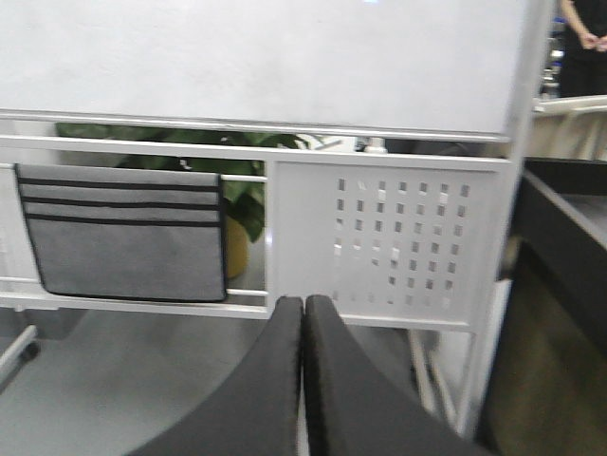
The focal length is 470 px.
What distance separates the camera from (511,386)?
98.5 cm

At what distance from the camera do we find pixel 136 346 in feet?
5.069

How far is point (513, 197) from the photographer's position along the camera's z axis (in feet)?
2.898

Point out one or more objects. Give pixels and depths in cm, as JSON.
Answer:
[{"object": "dark cabinet", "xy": [561, 313], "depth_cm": 80.9}]

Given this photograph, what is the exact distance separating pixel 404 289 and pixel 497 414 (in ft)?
1.200

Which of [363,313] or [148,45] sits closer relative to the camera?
[148,45]

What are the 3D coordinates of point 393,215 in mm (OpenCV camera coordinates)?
(182, 3, 933)

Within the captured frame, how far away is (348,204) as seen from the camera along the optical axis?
3.044ft

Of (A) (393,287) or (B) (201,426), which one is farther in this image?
(A) (393,287)

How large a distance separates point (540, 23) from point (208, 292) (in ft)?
2.637

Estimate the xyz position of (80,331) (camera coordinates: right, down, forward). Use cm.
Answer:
(-74.9, 39.9, 160.6)

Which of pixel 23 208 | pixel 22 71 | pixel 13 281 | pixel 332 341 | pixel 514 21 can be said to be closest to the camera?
pixel 332 341

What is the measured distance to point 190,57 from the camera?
32.29 inches

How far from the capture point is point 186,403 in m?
1.326

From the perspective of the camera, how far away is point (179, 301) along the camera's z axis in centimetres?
103.0

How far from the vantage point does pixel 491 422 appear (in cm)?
108.8

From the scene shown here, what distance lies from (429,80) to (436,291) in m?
0.442

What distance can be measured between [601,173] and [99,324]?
1551mm
